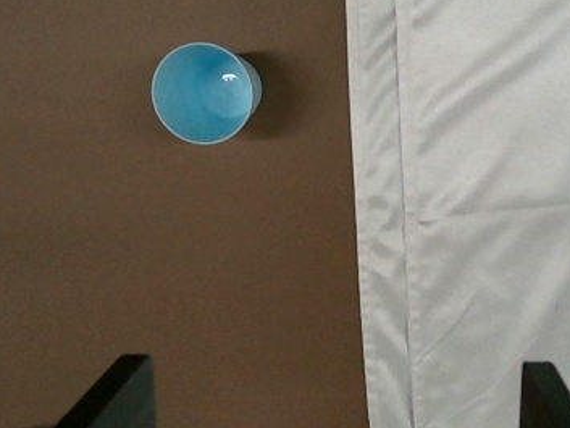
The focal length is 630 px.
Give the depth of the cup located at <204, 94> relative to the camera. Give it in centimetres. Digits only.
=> 55.5
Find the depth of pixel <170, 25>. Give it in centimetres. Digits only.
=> 54.8
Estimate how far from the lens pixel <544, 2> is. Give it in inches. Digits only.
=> 19.1
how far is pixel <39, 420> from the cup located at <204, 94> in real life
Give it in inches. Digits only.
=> 14.1
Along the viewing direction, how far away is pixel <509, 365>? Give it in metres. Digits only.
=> 0.569
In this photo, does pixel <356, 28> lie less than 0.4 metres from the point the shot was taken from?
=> no
